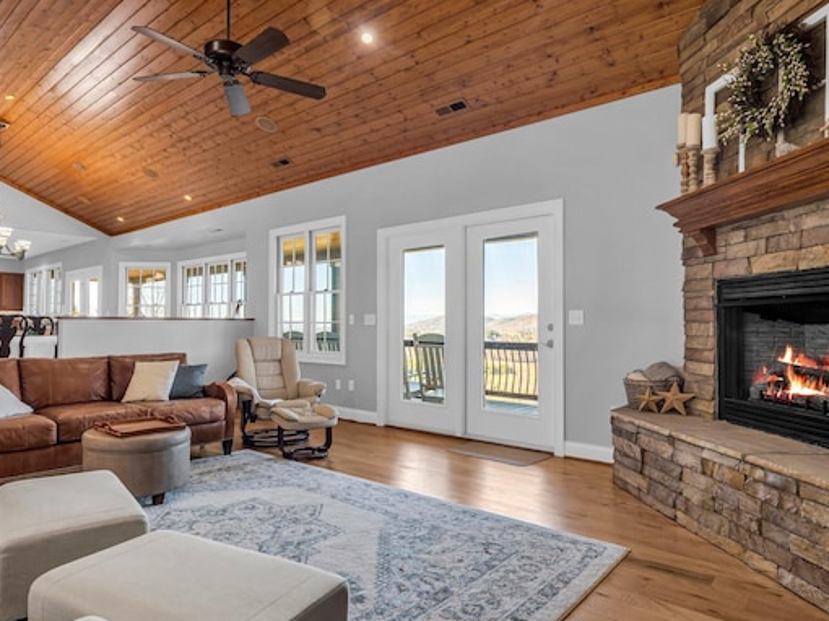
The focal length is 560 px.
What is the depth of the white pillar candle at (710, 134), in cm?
343.8
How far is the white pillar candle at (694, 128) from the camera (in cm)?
354.1
